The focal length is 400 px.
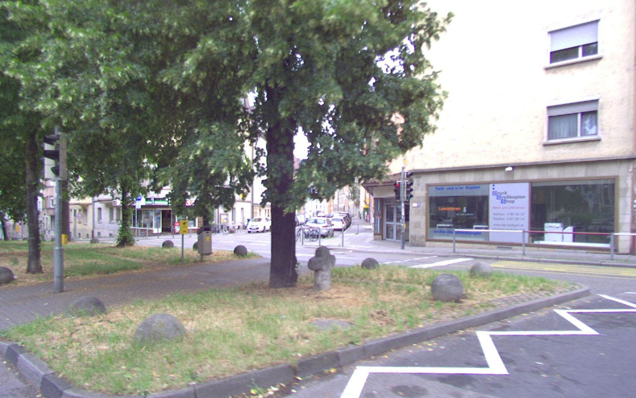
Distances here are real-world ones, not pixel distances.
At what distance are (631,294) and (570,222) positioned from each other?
44.8ft

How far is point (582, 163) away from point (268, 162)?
45.4 feet

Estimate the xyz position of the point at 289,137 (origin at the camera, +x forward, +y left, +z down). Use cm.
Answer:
(659, 47, -97)

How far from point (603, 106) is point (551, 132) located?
1874 mm

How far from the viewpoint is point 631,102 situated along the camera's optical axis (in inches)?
571

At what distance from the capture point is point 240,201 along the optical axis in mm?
6403

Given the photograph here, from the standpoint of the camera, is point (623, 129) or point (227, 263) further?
point (623, 129)

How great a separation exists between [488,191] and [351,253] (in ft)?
21.2

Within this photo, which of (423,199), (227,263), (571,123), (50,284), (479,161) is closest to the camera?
(50,284)

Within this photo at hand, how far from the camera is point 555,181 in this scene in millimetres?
16108

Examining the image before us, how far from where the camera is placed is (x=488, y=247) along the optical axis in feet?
56.6

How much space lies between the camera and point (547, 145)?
16061 mm

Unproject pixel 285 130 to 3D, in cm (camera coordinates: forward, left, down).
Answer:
(756, 62, -125)

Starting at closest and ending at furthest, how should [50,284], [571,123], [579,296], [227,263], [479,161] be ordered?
[579,296]
[50,284]
[227,263]
[571,123]
[479,161]

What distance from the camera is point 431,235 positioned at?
61.7 ft

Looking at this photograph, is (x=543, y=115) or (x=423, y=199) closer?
(x=543, y=115)

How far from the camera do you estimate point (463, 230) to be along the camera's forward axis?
17907mm

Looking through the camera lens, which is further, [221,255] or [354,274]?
[221,255]

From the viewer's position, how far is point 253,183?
6454 millimetres

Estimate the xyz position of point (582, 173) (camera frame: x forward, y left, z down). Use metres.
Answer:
(15.27, -9.85, -0.90)

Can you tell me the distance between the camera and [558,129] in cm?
1621

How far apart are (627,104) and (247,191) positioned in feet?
48.8

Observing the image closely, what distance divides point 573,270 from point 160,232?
33.6 metres
